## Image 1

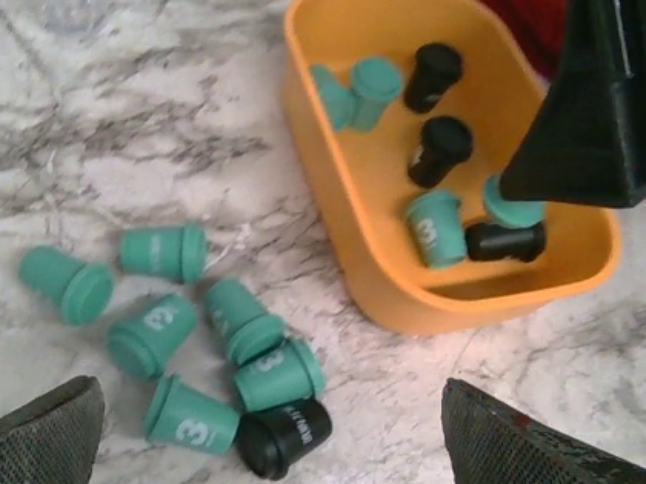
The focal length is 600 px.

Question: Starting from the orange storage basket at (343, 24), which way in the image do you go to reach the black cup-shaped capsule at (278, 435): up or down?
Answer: down

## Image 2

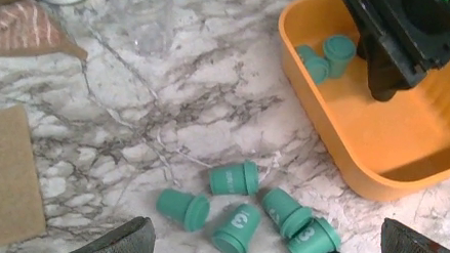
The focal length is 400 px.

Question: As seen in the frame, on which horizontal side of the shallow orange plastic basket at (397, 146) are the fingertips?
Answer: left

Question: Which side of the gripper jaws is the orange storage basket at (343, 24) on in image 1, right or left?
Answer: right

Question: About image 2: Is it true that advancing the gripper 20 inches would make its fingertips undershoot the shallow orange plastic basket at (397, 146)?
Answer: no

